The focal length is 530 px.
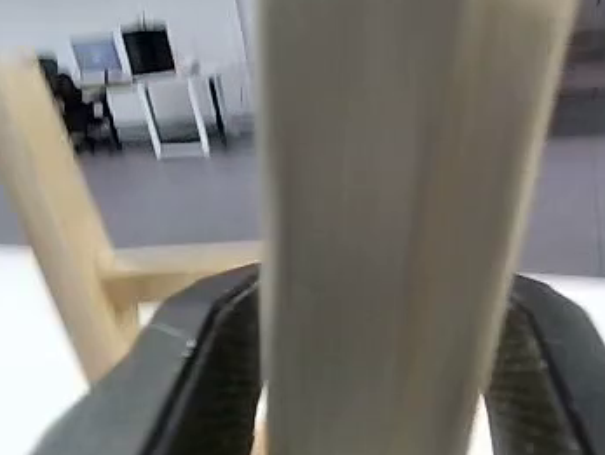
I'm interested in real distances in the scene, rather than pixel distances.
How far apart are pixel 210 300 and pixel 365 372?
2.6 centimetres

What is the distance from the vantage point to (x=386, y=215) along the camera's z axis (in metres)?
0.06

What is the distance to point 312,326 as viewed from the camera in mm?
67

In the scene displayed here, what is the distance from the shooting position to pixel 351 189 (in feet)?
0.20

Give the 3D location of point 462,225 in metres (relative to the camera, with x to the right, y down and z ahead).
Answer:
(0.019, 0.000, 0.061)

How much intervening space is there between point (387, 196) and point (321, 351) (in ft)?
0.07

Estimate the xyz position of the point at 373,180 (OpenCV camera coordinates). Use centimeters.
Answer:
(0.8, -0.5, 6.0)

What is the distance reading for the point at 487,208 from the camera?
0.197ft

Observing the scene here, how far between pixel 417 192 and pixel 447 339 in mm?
21

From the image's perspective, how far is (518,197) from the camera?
61 mm

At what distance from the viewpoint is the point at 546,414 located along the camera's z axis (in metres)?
0.06

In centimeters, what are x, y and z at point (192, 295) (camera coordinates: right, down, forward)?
(-1.6, 1.0, 8.3)

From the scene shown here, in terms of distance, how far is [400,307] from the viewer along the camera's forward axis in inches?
2.54

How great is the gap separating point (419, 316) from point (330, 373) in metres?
0.01

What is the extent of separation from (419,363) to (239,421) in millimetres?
30

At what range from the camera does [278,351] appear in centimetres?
6.9

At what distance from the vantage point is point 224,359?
7.5cm
